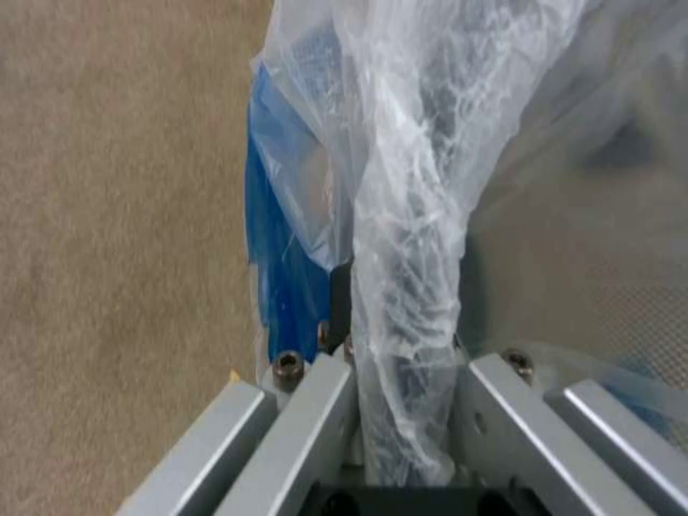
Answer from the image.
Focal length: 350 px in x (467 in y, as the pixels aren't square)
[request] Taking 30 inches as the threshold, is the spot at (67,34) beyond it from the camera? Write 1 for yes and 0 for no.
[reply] 0
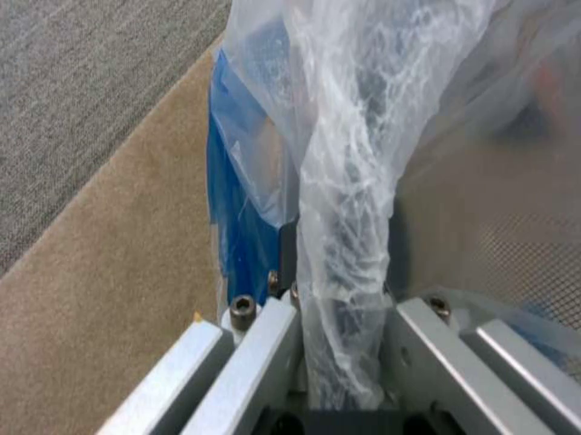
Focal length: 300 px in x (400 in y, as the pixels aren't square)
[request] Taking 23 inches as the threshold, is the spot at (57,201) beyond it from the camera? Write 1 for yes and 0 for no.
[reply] 0
